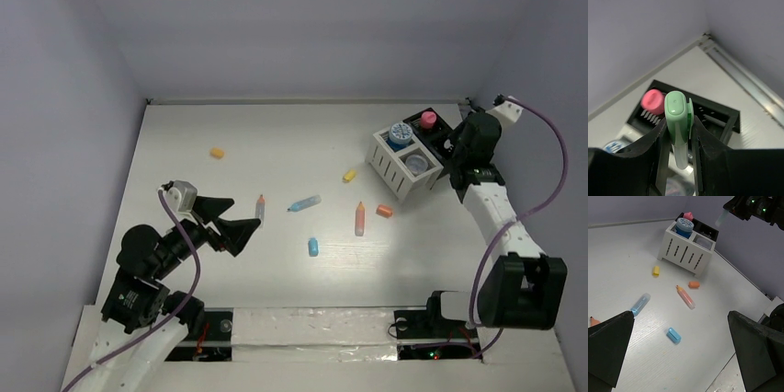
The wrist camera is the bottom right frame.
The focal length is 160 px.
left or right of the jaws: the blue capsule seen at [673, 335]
Left

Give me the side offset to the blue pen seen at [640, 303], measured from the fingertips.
Left: 0.133 m

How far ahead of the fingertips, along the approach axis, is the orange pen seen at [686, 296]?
0.271 m

